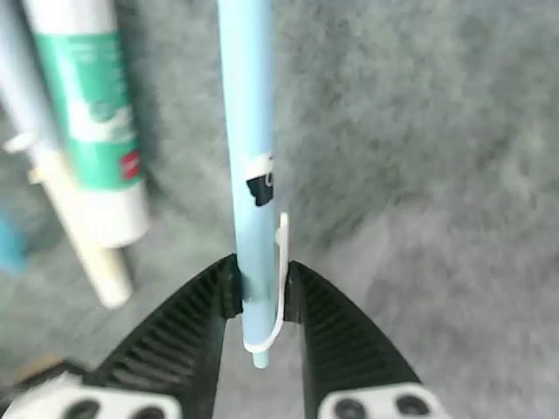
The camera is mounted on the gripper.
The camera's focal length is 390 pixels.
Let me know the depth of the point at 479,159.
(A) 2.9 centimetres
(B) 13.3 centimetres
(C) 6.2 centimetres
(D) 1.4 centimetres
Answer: (B)
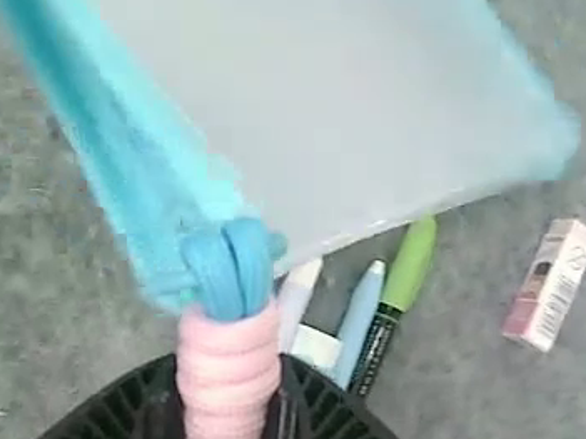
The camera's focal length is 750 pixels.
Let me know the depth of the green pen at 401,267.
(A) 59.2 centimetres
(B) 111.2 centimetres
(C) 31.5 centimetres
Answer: (C)
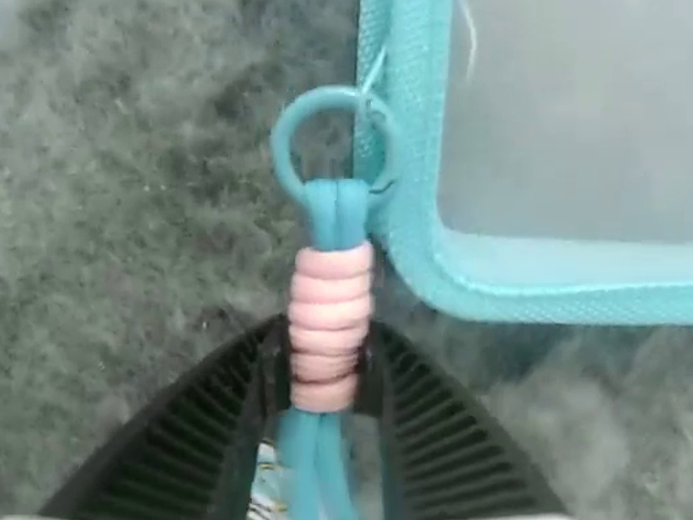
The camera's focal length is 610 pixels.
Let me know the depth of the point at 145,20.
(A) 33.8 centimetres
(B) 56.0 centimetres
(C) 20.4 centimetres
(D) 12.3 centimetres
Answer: (D)
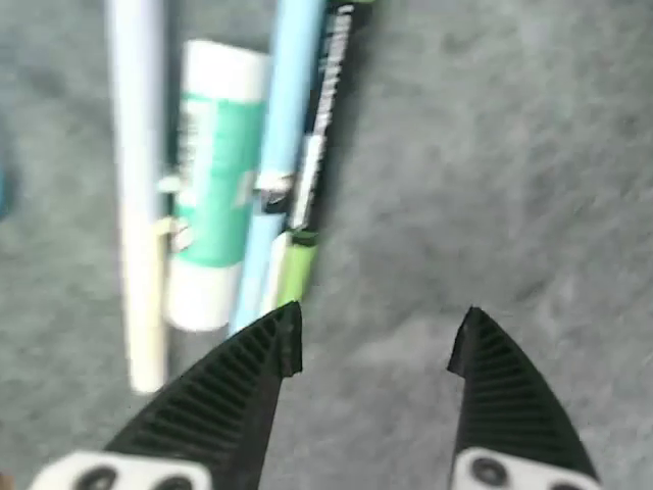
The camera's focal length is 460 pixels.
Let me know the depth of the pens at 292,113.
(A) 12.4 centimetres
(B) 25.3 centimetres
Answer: (A)
